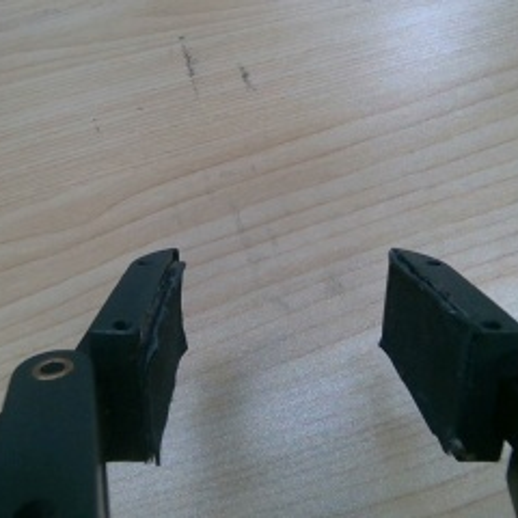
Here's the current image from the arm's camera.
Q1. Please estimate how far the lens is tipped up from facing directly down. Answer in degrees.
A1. 30 degrees

